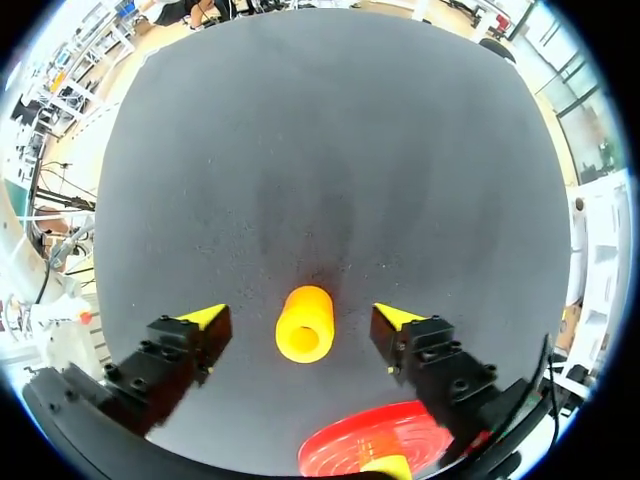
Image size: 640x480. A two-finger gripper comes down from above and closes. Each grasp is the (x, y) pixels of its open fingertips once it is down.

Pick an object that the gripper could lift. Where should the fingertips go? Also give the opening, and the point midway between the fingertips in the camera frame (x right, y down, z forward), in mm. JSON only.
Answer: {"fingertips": [[267, 308], [350, 323]], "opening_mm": 50, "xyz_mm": [1, 49, 116]}

